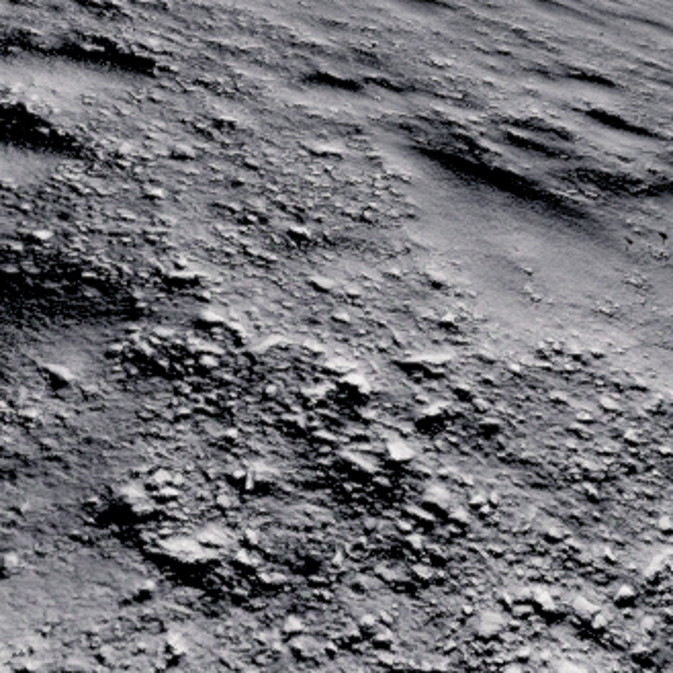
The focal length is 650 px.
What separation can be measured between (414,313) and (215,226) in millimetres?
908

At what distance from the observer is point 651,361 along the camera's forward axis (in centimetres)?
259

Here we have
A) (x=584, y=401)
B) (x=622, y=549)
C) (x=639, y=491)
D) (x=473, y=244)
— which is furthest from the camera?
(x=473, y=244)

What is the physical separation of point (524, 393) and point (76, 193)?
1.94m

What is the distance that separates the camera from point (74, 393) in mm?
2046

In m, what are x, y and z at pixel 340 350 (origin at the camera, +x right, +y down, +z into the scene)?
(0.03, 0.04, 2.34)

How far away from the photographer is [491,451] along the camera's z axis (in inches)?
83.1

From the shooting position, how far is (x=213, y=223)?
279 centimetres

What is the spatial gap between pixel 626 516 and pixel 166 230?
1971 millimetres

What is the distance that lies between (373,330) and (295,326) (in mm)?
284

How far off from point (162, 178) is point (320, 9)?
348 cm

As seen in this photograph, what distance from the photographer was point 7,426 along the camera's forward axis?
194 cm

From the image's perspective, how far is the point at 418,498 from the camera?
194 centimetres

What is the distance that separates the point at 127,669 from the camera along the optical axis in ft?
5.07

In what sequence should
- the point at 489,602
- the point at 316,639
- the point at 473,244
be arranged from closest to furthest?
the point at 316,639
the point at 489,602
the point at 473,244

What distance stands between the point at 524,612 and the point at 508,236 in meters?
1.89

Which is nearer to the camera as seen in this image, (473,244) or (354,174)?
(473,244)

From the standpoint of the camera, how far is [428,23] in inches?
234

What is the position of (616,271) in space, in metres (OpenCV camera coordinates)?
(1.40, -0.33, 3.08)

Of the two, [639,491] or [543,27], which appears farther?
[543,27]

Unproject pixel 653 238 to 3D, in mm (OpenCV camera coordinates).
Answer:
(1790, -549, 3421)

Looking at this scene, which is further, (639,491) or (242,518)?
(639,491)

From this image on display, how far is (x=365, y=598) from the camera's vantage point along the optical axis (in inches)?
67.5
